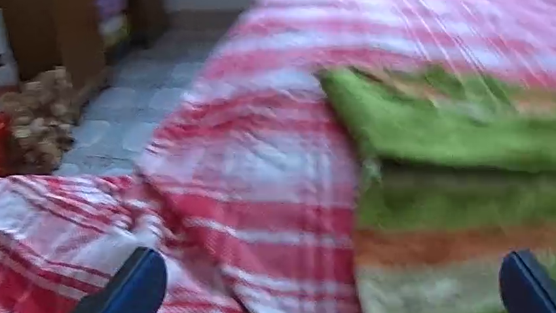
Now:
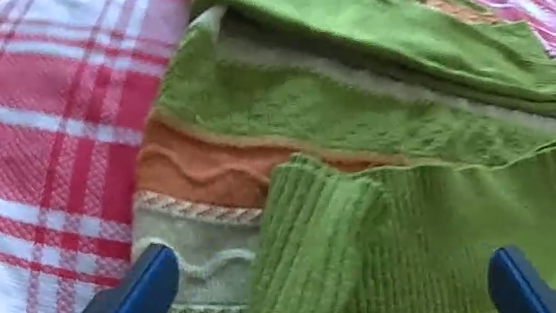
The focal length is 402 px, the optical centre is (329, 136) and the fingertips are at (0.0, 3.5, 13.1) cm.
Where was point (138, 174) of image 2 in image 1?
[355, 260]
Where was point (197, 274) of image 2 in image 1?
[393, 305]
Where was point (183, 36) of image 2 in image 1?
[360, 182]
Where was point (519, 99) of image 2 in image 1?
out of view
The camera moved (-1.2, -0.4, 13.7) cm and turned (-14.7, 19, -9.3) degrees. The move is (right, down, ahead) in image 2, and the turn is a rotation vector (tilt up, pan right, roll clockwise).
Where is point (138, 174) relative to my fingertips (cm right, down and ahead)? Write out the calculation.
In image 1: (355, 260)
Lens distortion: too large to triangulate
Depth: about 13.5 cm
Right of the camera: about -7.0 cm
Down from the camera: about 1.4 cm
Offset = (right, down, depth) - fingertips = (-7.0, 1.4, 13.5) - (0.0, 3.5, 13.1) = (-7.0, -2.1, 0.4) cm
Between the fingers? no
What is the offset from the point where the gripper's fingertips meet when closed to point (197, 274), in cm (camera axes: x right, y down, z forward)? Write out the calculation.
In image 1: (393, 305)
Lens distortion: too large to triangulate
Depth: about 12.5 cm
Right of the camera: about -4.4 cm
Down from the camera: about 4.7 cm
Offset = (right, down, depth) - fingertips = (-4.4, 4.7, 12.5) - (0.0, 3.5, 13.1) = (-4.4, 1.2, -0.6) cm
Between the fingers? maybe
